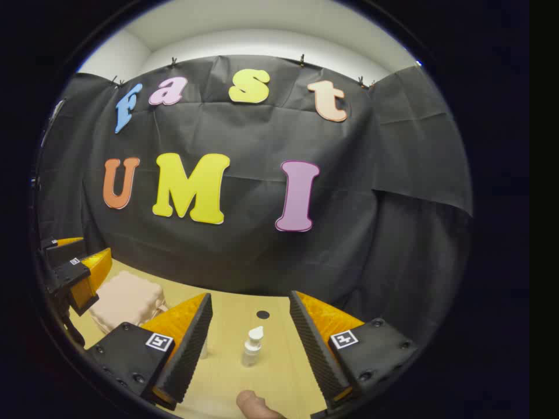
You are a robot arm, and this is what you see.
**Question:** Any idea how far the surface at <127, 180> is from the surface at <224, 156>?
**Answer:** 537 mm or so.

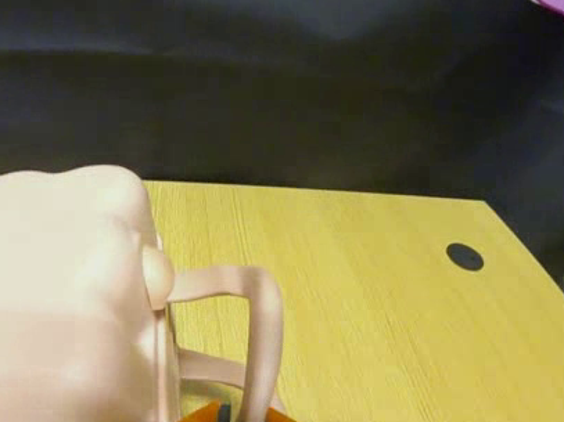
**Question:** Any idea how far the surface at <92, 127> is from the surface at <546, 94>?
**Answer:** 596 mm or so.

